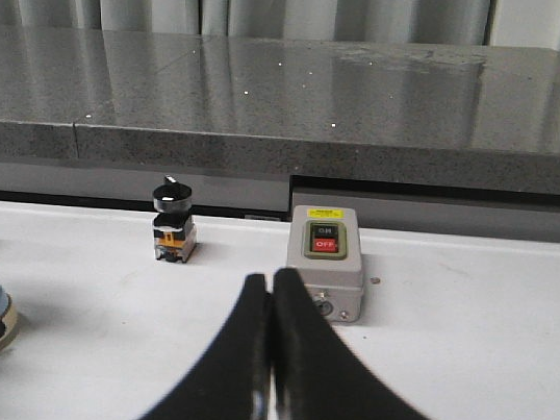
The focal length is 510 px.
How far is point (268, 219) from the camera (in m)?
0.550
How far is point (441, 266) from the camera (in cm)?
46.8
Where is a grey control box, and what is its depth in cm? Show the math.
Pixel: (325, 242)
Endpoints: (287, 263), (361, 263)
Size in pixels = 361 - 287 = 74 px
True size: about 5.5 cm
Depth = focal length * true size / size in pixels = 510 * 5.5 / 74 = 37.9 cm
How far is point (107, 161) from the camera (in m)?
0.530
